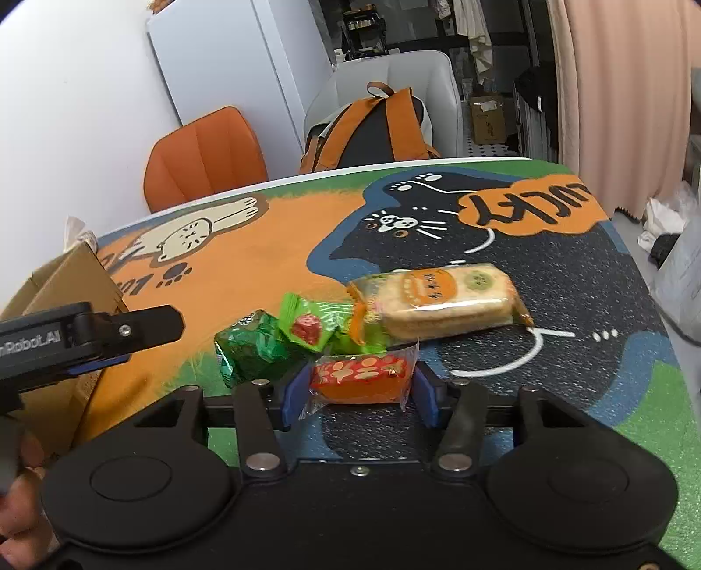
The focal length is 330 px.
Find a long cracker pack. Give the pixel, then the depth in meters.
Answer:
(443, 301), 0.170 meters

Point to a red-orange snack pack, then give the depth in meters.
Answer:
[361, 379], 0.131 meters

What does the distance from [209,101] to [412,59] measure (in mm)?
767

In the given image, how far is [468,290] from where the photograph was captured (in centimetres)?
17.2

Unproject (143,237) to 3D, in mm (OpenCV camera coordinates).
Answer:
(-402, -97, 515)

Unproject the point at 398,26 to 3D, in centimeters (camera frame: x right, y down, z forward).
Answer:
(36.9, -242.3, 230.2)

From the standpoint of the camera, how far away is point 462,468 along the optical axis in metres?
0.054

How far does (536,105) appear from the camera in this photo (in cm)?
120.8

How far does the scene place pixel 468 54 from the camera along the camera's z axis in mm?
2277

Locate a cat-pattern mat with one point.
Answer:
(262, 254)

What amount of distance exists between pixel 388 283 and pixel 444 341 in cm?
4.6

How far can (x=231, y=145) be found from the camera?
98.2 centimetres

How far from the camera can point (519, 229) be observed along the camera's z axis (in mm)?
246

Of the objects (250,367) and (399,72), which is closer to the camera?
(250,367)

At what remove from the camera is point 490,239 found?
0.809ft

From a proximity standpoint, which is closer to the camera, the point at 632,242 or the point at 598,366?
the point at 598,366

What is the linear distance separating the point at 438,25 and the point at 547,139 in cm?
184.3

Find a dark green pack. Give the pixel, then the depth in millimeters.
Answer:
(249, 350), 173 millimeters

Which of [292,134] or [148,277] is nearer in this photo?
[148,277]

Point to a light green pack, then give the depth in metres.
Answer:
(311, 327), 0.181 metres

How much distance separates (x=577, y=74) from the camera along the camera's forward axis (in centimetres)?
90.8

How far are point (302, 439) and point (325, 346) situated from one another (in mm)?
52
